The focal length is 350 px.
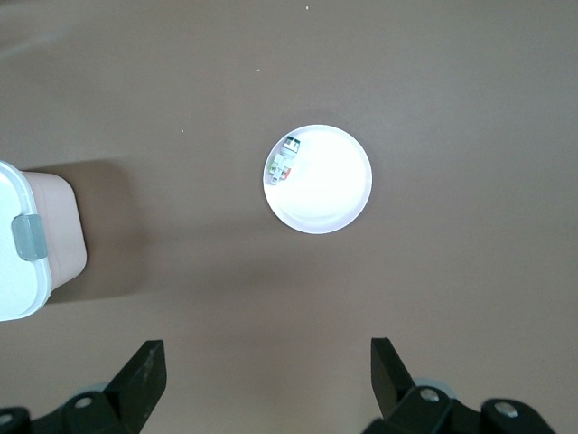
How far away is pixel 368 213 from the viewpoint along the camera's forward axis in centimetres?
61.2

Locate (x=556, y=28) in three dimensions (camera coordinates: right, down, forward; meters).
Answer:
(0.423, -0.302, 0.553)

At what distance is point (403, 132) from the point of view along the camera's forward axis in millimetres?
590

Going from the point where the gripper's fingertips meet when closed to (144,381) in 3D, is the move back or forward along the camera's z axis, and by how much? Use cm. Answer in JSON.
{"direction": "back", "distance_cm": 3.5}

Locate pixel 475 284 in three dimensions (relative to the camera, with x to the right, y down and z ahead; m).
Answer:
(0.328, 0.117, 0.617)

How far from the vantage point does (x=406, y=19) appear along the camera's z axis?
0.57 m

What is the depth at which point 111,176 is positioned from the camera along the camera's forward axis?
2.079 feet

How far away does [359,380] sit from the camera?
2.152ft

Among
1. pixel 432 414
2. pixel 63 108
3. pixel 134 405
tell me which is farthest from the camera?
pixel 63 108

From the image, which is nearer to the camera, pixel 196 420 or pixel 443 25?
pixel 443 25

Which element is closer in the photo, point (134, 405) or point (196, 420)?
point (134, 405)

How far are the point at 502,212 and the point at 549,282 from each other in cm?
15.2

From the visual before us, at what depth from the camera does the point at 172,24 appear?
0.59 metres

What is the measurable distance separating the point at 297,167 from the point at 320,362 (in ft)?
1.19

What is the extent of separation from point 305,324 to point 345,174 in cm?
28.4

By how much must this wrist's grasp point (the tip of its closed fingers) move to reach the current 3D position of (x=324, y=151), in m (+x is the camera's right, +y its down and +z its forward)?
(0.068, -0.174, 0.434)

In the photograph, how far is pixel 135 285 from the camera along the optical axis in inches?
25.94

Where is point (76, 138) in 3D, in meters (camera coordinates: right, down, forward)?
(-0.389, -0.144, 0.628)

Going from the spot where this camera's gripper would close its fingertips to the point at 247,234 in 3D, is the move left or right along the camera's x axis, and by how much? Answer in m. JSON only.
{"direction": "left", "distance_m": 0.069}

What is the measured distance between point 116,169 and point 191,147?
14.4cm

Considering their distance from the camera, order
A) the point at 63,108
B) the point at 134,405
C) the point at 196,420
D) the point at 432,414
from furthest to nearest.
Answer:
the point at 196,420 > the point at 63,108 > the point at 134,405 > the point at 432,414

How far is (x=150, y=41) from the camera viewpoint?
596 mm

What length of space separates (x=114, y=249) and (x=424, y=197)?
1.879 ft

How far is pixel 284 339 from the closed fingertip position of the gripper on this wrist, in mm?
518

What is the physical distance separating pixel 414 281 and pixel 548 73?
1.328 feet

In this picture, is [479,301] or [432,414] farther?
[479,301]

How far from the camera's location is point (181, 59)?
597mm
